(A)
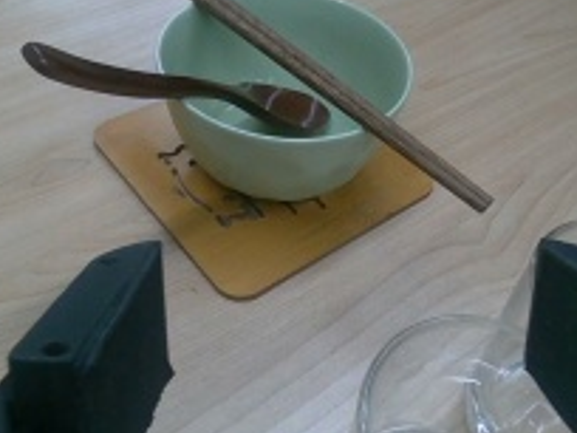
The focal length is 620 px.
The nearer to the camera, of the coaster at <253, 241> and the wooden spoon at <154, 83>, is the wooden spoon.
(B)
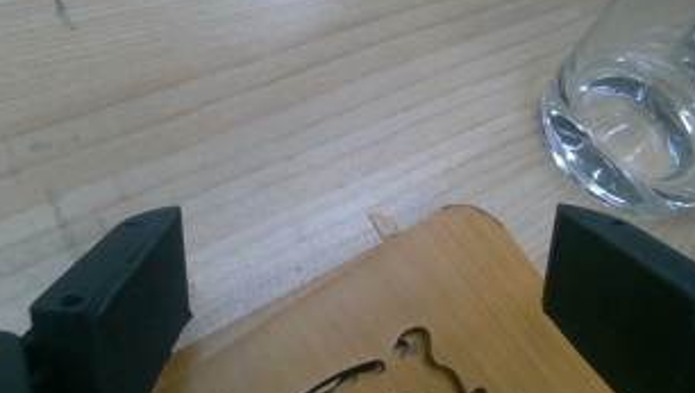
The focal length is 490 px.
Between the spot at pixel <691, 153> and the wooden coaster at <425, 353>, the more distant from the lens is the spot at pixel <691, 153>.
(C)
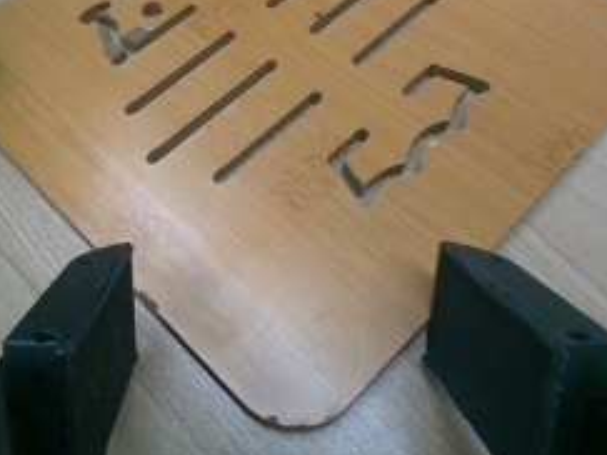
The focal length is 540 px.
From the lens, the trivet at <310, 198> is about 12.2 cm away.
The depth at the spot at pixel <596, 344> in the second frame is 8.8 cm.
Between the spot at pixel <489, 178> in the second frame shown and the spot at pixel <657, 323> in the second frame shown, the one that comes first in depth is the spot at pixel <657, 323> in the second frame shown.
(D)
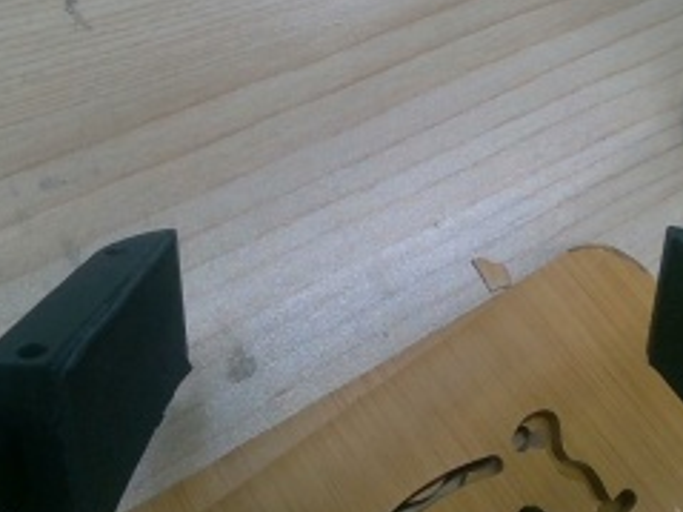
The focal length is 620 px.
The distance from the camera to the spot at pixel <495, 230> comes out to 14.4 cm.
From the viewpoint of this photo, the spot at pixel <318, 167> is 14.4 cm away.
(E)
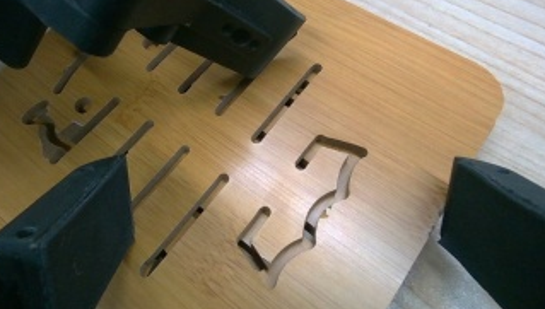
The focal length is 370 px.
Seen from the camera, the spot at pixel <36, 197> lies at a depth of 9.3 cm.
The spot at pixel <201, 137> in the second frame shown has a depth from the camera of 14.3 cm.
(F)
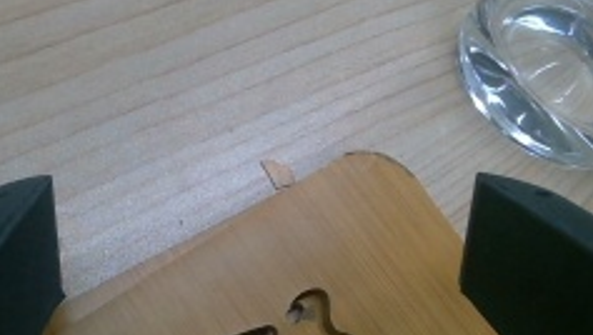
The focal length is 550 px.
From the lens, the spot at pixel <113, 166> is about 12.6 cm away.
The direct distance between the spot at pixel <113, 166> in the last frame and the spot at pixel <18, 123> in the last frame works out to 2.5 cm.
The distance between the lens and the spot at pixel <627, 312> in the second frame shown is 7.9 cm.
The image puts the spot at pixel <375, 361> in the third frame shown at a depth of 10.7 cm.
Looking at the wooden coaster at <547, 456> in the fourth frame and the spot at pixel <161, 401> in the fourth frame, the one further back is the wooden coaster at <547, 456> in the fourth frame.
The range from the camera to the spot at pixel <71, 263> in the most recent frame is 11.3 cm.
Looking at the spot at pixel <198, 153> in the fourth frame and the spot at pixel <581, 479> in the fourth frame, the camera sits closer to the spot at pixel <581, 479> in the fourth frame.
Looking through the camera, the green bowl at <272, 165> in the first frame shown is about 26.7 cm away.
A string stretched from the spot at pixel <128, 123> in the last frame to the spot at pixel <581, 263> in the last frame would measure 9.9 cm.
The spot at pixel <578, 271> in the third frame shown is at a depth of 11.9 cm.
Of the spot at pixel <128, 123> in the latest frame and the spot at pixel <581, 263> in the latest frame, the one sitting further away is the spot at pixel <128, 123> in the latest frame.
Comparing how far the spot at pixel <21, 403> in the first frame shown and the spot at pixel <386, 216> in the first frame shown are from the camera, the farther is the spot at pixel <386, 216> in the first frame shown.
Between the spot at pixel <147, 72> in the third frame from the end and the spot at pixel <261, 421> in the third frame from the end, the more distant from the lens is the spot at pixel <147, 72> in the third frame from the end.
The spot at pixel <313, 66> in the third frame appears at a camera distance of 13.9 cm.
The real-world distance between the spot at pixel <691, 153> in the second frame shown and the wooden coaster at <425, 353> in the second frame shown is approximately 12.3 cm.
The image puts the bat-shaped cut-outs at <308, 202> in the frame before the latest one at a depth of 10.5 cm.
